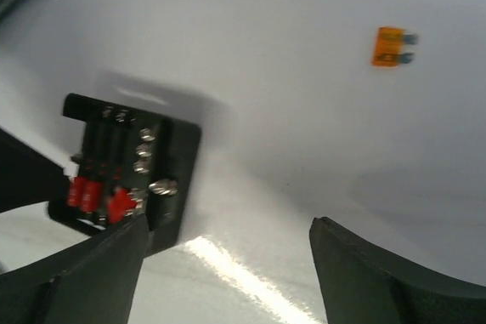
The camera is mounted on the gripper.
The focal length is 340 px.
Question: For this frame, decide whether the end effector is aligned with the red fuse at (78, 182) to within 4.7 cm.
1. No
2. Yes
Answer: 1

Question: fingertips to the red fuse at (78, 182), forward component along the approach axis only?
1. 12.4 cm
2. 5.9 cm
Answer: 2

